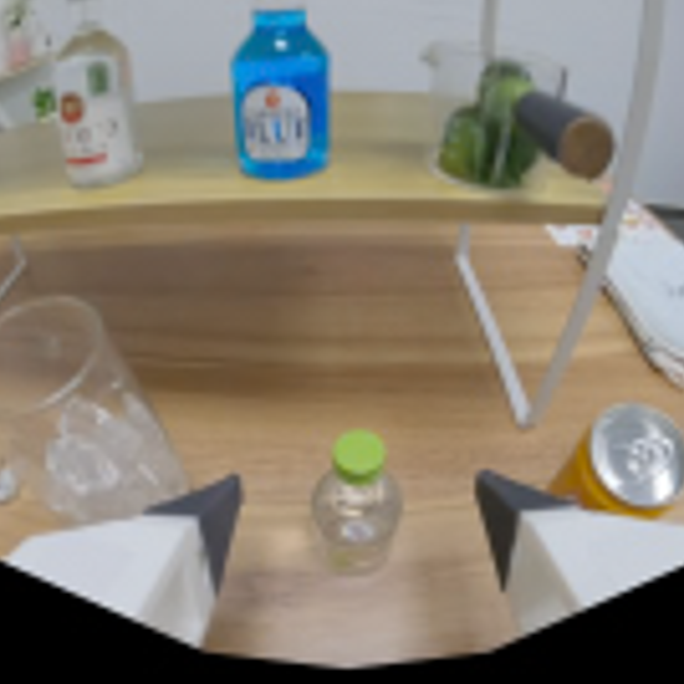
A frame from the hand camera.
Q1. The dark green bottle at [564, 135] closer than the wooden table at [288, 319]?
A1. yes

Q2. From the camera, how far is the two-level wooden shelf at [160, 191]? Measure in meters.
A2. The two-level wooden shelf at [160, 191] sits about 0.165 m away.

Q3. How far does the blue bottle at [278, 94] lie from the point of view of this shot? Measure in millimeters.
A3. Around 144 mm.

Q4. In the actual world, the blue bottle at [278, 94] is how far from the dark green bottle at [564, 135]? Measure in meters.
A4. The distance is about 0.102 m.

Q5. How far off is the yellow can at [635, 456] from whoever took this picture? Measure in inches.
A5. 5.7 in, roughly.

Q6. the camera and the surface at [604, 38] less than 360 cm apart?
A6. yes

